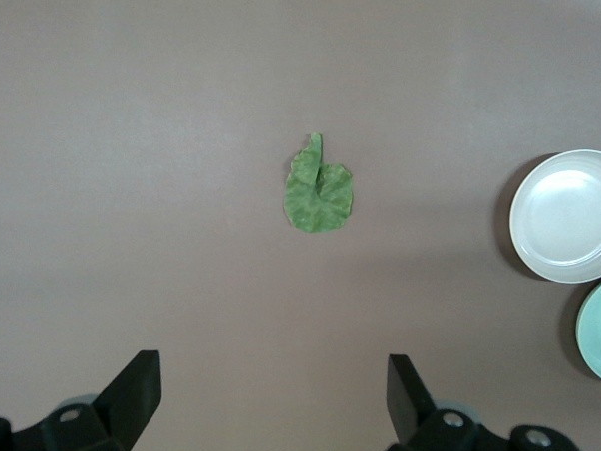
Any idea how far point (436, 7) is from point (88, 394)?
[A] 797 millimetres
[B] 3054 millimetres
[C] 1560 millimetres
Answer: [A]
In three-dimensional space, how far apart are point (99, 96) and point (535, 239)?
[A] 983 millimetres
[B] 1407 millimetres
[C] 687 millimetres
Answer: [C]
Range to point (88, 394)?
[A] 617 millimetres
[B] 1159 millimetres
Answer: [A]
